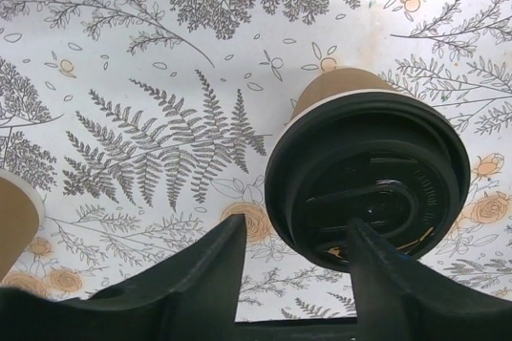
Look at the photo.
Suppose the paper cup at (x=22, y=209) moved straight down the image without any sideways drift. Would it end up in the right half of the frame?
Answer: No
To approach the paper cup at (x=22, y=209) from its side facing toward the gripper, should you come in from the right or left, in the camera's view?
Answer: Right
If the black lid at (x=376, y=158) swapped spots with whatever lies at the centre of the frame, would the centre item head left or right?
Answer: Right
